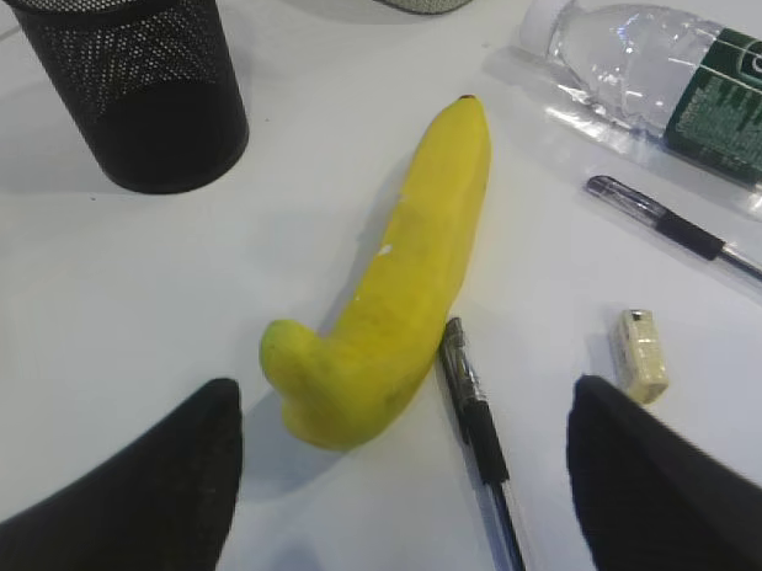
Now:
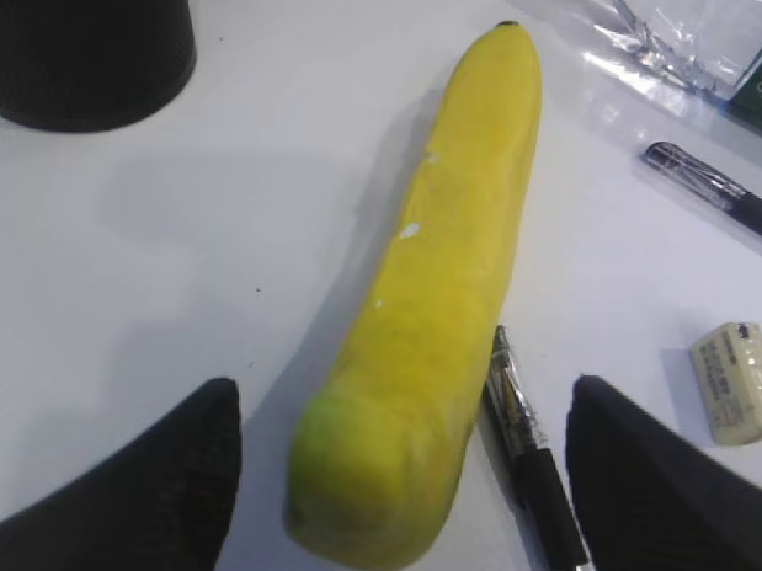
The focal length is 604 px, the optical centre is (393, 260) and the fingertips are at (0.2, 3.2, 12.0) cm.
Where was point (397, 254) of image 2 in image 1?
[375, 265]
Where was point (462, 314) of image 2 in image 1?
[413, 303]
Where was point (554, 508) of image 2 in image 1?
[487, 443]
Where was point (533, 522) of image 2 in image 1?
[473, 453]
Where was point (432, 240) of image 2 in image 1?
[399, 255]
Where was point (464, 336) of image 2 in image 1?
[413, 317]
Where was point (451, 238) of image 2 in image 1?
[411, 253]
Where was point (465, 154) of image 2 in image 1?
[426, 195]
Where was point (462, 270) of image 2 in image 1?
[417, 274]
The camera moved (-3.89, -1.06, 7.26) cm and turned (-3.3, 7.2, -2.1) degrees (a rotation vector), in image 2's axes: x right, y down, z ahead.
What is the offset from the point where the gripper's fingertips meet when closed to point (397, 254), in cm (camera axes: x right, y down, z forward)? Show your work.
In image 1: (375, 265)
Lens distortion: small
Corrected for the turn = (375, 265) rotated by (3.3, -7.2, 2.1) degrees = (299, 228)
Parallax in x = 299 - 397 = -98 px
Pixels from centre = 299 - 393 = -94 px
Depth = (focal length · move right - pixels from centre · move ahead) / parallax = (604 · (-3.89) - (-94) · 7.26) / (-98) = (-2349.56 - (-682.44)) / (-98) = -1667.12 / (-98) = 17.0 cm
Right of the camera = (x - centre x) · depth / focal length = (397 - 393) · 17.0 / 604 = 0.1 cm
Down from the camera = (y - centre y) · depth / focal length = (254 - 260) · 17.0 / 604 = -0.2 cm
Offset = (right, down, depth) - fingertips = (0.1, -0.2, 17.0) - (0.2, 3.2, 12.0) = (-0.1, -3.4, 5.0) cm
Between the fingers? no
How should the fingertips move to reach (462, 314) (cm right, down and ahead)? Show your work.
In image 1: (413, 303)
Lens distortion: small
Corrected for the turn = (413, 303) rotated by (3.3, -7.2, 2.1) degrees = (336, 268)
Parallax in x = 336 - 462 = -126 px
Pixels from centre = 336 - 393 = -57 px
Depth = (focal length · move right - pixels from centre · move ahead) / parallax = (604 · (-3.89) - (-57) · 7.26) / (-126) = (-2349.56 - (-413.82)) / (-126) = -1935.74 / (-126) = 15.4 cm
Right of the camera = (x - centre x) · depth / focal length = (462 - 393) · 15.4 / 604 = 1.8 cm
Down from the camera = (y - centre y) · depth / focal length = (314 - 260) · 15.4 / 604 = 1.4 cm
Offset = (right, down, depth) - fingertips = (1.8, 1.4, 15.4) - (0.2, 3.2, 12.0) = (1.6, -1.8, 3.4) cm
Between the fingers? no
